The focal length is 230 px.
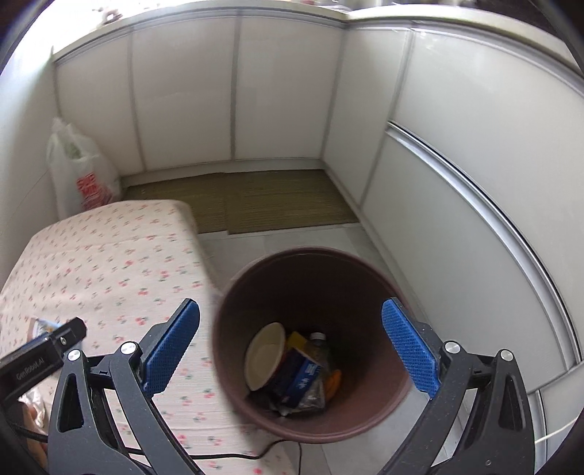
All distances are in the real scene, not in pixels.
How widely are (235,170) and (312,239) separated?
1.601ft

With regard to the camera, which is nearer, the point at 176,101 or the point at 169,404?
the point at 169,404

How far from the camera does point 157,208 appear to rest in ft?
1.31

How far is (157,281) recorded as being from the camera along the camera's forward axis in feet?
0.94

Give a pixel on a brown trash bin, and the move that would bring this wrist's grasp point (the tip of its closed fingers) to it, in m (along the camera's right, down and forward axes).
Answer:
(310, 343), offset (0.040, 0.198, 0.339)

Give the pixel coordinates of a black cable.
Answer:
[226,455]

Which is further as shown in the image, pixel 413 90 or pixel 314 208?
pixel 314 208

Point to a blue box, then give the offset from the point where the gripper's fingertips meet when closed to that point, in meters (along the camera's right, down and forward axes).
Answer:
[304, 377], offset (0.021, 0.211, 0.218)

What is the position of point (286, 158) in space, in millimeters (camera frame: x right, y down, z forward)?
(-25, -365, 973)

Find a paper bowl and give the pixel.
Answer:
(264, 357)

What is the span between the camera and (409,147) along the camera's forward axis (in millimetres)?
468

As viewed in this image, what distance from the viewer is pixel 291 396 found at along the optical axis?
0.33 m

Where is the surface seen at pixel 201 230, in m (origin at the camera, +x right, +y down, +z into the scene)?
(-0.307, -0.028, 0.721)

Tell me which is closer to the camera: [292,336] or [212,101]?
[292,336]

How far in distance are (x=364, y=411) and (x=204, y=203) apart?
822 mm

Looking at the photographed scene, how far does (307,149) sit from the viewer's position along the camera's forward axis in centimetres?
96.2

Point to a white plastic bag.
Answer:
(78, 167)

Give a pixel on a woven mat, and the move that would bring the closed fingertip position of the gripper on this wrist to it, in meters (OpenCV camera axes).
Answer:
(269, 198), offset (-0.088, -0.194, 0.749)

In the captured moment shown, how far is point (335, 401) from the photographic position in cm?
34.7

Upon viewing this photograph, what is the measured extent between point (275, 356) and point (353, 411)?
0.613ft

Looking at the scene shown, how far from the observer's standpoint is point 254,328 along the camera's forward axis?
1.295ft

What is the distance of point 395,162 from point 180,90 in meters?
0.77

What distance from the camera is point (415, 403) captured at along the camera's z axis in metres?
0.38
